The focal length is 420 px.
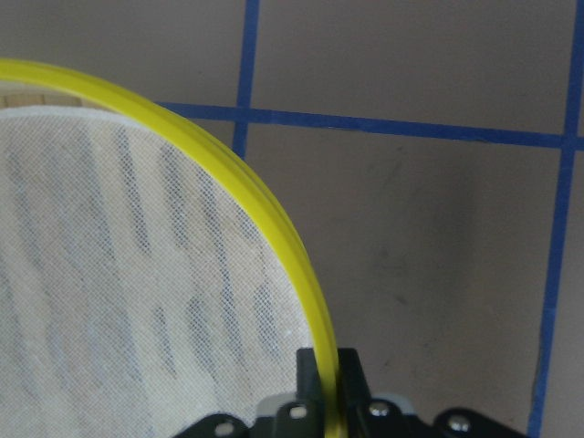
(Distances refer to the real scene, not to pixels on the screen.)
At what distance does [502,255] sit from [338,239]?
11.8cm

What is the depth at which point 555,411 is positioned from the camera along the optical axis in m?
0.305

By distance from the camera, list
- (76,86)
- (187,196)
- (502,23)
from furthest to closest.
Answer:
(502,23)
(187,196)
(76,86)

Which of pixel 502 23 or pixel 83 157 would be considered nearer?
pixel 83 157

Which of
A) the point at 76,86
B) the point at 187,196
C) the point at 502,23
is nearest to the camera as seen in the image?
the point at 76,86

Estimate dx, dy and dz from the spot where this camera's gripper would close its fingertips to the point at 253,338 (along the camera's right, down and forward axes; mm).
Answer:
(-27, -14, -1)

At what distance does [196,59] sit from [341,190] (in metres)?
0.140

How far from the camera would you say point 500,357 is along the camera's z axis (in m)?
0.305

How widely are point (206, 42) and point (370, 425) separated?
0.276 meters

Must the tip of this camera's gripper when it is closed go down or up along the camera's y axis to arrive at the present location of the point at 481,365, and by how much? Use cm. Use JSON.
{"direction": "down", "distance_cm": 4.8}

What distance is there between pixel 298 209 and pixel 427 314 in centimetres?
12.0

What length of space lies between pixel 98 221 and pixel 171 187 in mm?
32

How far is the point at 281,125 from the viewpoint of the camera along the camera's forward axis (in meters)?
0.302

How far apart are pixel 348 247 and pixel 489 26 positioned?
0.609 ft

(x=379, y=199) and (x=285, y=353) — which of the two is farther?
(x=379, y=199)

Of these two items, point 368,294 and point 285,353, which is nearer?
point 285,353

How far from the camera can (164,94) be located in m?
0.303

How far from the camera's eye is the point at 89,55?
304 millimetres

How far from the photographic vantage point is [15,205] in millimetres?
158

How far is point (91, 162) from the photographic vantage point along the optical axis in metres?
0.153

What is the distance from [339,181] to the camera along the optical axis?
0.303 metres

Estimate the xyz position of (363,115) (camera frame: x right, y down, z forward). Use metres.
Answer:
(0.047, -0.072, 0.300)

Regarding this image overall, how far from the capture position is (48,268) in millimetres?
163

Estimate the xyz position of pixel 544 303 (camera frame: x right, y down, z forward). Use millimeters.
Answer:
(178, 63, 302)

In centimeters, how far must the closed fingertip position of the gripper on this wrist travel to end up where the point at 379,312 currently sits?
15.4

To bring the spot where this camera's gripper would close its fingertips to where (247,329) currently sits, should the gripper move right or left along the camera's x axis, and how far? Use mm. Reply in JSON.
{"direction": "left", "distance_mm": 30}

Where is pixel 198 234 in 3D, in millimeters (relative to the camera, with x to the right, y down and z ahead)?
(-37, 7, 156)
